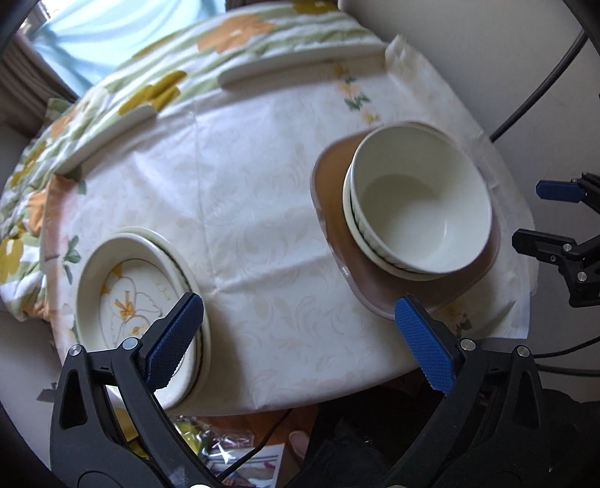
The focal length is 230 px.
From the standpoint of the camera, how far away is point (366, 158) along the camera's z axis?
14.9cm

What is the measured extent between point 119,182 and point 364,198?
31.0 cm

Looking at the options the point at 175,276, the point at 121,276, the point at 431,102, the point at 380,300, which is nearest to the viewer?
the point at 380,300

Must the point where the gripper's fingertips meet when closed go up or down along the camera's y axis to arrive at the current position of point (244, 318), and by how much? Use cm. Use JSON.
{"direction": "down", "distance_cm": 4.4}

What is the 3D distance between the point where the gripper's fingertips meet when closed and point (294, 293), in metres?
0.072

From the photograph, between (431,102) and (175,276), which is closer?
(175,276)

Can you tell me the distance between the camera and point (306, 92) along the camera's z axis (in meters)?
0.258

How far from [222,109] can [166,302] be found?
24.0cm

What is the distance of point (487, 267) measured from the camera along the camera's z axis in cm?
13.4

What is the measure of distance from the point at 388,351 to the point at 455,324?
7.4cm

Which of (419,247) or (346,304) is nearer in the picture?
(419,247)

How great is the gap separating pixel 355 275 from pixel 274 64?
0.287 meters

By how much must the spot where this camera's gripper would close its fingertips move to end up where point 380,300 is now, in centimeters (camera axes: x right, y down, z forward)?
(5.2, 0.9, 0.6)

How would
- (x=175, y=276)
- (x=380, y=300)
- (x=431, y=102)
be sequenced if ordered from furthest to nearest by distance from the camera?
(x=431, y=102)
(x=175, y=276)
(x=380, y=300)

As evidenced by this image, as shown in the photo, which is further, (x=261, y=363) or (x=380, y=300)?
(x=261, y=363)

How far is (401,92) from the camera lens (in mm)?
253

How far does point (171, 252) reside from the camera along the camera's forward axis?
181 mm

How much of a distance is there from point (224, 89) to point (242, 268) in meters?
0.242

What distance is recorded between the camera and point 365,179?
0.160 meters

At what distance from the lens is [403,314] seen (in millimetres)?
97

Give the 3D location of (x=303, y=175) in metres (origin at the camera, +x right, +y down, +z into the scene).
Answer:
(0.004, -0.057, 0.232)

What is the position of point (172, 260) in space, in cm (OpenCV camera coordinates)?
(-11.3, 2.6, 18.0)

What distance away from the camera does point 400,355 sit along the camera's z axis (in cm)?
17.1

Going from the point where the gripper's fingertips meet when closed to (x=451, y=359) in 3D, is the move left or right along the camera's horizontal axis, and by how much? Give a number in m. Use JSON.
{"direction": "right", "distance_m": 0.052}

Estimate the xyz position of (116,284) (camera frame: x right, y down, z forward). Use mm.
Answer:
(-195, 56, 183)

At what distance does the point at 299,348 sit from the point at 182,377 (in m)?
0.106

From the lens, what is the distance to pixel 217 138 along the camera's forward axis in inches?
9.77
